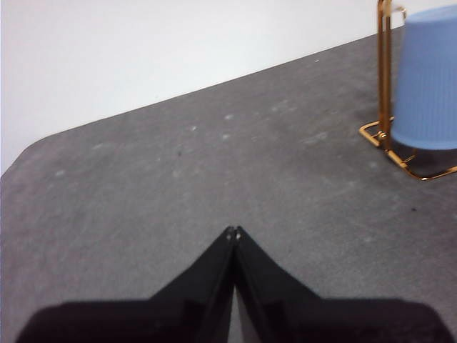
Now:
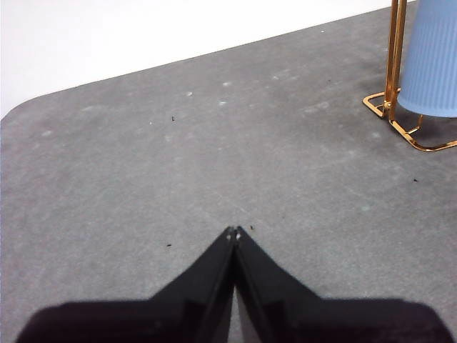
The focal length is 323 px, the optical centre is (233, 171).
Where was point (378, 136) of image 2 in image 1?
[376, 165]
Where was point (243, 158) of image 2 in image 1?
[249, 192]
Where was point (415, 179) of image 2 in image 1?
[413, 209]
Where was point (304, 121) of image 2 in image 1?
[305, 153]
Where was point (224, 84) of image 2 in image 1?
[226, 117]
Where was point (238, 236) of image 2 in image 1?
on the gripper
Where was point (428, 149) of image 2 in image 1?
[424, 178]
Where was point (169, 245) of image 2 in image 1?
hidden
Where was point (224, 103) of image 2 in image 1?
[227, 136]
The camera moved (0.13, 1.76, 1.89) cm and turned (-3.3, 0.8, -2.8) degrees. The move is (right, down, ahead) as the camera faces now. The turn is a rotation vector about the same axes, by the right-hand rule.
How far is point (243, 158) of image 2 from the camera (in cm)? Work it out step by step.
In image 1: (249, 192)
Lens distortion: small
With the camera's turn undone = (249, 192) rotated by (3.3, -0.8, 2.8) degrees = (244, 174)
Disparity in y = 174 − 158 = 16 px
Pixels from centre = 174 − 171 = 3 px
Depth = (focal length × move down − pixels from centre × move ahead) / disparity = (323 × 1.76 − 3 × 1.89) / 16 = (568.48 − 5.67) / 16 = 562.81 / 16 = 35.2 cm
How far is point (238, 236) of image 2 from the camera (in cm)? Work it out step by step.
In image 1: it moves with the camera, so can't triangulate
Depth ≈ 12.0 cm
